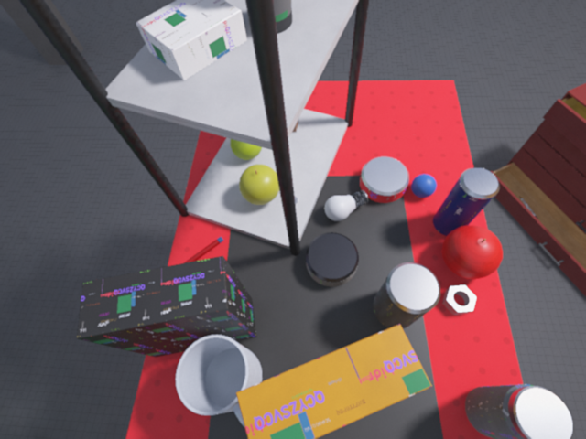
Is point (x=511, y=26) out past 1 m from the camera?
Yes
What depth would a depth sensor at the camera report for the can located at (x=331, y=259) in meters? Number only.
0.535
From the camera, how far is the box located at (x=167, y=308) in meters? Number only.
0.352
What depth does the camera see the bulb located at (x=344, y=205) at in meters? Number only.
0.571
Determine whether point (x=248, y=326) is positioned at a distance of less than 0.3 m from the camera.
No
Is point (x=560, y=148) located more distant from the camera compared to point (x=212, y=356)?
Yes
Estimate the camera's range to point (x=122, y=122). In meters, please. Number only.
0.413
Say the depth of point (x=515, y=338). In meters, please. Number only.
1.322
